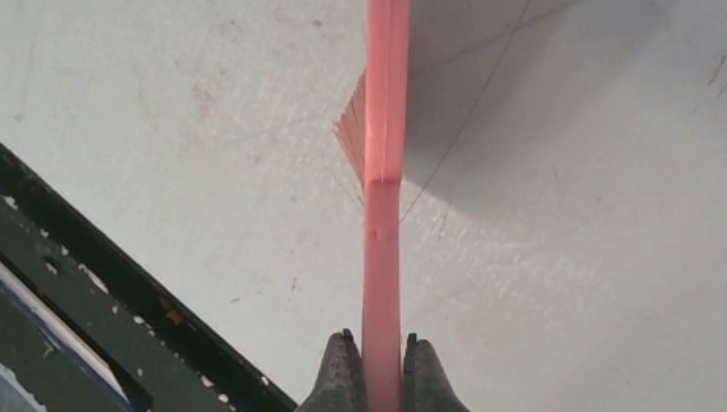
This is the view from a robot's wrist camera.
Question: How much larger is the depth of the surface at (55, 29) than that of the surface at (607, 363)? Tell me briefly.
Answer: The surface at (55, 29) is farther by 10.8 centimetres.

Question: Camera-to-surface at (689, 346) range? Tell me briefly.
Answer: It's 24.1 centimetres away.

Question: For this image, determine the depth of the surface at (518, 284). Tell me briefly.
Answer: 26.9 centimetres or so.

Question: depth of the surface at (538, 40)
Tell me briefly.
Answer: Maybe 24.6 centimetres.

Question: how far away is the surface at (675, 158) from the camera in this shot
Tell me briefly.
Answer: It's roughly 23.1 centimetres from the lens.

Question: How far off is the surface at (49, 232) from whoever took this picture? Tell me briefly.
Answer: The surface at (49, 232) sits about 40.8 centimetres away.

